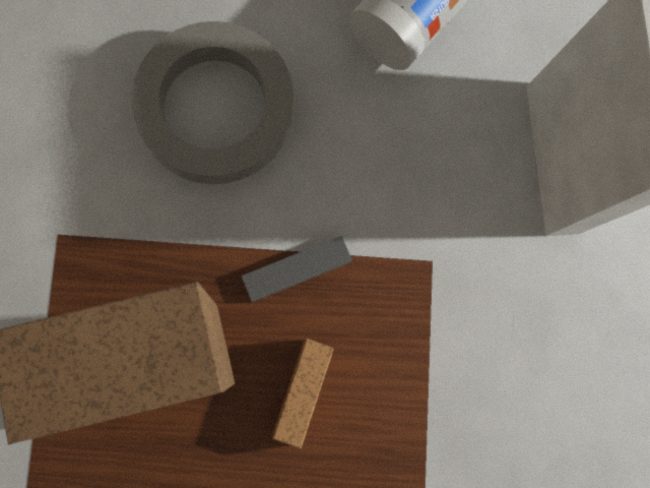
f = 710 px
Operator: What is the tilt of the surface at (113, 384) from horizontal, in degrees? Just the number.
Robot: 0
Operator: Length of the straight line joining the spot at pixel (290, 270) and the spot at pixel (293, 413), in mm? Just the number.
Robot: 97
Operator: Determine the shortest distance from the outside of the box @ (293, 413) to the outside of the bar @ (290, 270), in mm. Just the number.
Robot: 38
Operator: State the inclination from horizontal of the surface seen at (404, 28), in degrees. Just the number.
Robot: 25
